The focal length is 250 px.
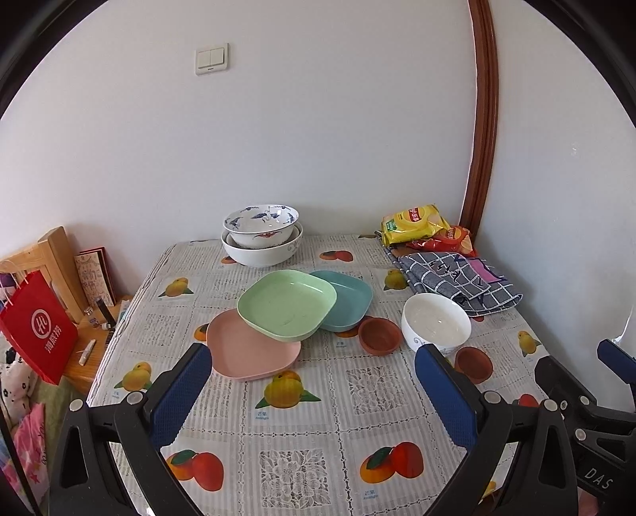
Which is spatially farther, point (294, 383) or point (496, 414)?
point (294, 383)

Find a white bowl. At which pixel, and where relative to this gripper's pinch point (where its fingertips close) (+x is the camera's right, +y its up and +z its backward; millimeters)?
(435, 322), offset (210, -44, -251)

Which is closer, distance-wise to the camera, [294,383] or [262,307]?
[294,383]

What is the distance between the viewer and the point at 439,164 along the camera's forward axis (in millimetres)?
626

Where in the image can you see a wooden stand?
(51, 258)

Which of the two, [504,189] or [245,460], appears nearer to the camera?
[245,460]

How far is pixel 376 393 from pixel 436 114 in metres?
0.73

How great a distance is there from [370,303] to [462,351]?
18.1 cm

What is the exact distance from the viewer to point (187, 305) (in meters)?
0.44

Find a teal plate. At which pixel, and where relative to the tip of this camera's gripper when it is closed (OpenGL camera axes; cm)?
[346,300], offset (6.1, -1.0, -32.7)

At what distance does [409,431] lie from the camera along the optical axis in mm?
255

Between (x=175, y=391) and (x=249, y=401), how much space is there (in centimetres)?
25.7

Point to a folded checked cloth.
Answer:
(457, 280)

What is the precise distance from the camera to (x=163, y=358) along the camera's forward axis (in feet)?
1.09

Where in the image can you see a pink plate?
[250, 351]

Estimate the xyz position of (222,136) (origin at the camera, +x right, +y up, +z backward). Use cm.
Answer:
(-23.7, 36.2, -52.6)

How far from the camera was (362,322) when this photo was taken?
41.8 cm

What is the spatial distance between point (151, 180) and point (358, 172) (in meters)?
0.59

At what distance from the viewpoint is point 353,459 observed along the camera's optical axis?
0.23 meters

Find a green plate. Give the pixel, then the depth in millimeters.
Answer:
[286,304], 408 millimeters

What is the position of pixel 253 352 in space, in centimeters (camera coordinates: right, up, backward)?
(-9.3, -11.7, -35.8)

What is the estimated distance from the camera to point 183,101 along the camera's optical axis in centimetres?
44.7

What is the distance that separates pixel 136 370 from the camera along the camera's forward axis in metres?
0.30
